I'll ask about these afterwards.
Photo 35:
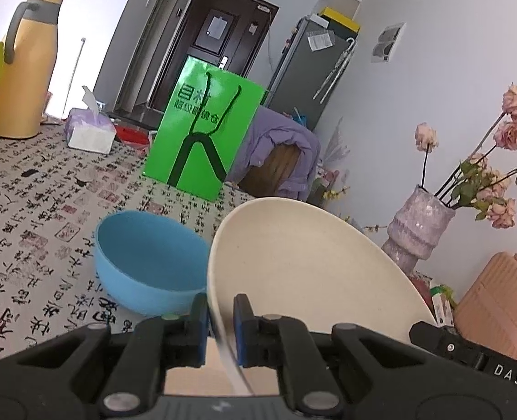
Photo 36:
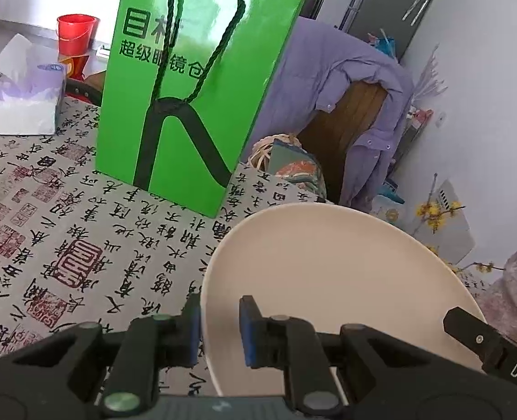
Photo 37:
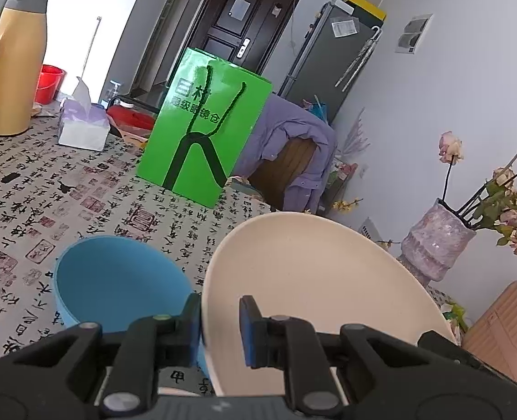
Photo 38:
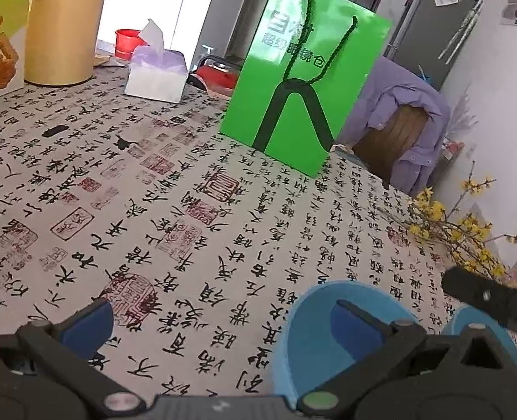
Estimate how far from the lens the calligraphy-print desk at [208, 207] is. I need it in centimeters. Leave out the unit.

40.0

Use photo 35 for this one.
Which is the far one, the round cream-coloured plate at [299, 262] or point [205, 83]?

point [205, 83]

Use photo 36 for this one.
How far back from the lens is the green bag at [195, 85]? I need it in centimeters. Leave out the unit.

33.1

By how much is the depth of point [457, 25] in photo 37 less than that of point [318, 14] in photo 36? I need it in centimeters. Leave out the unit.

247.5

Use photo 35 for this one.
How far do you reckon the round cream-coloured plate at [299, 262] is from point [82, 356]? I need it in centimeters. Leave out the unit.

18.5

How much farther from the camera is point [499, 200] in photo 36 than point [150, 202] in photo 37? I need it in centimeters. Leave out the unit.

40.7

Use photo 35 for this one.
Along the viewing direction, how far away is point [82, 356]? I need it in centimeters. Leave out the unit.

6.7

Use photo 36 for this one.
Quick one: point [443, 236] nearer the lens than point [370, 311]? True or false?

False.

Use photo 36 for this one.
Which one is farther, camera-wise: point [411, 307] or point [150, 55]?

point [150, 55]

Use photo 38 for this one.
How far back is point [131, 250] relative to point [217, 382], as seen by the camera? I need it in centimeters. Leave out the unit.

6.4

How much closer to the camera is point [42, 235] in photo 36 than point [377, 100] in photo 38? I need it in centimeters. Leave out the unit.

77.7

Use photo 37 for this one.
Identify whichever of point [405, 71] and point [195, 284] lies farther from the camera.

point [405, 71]

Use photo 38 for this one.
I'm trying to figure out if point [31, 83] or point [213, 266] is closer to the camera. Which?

point [213, 266]

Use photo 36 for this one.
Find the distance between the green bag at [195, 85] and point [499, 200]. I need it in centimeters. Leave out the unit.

117.9

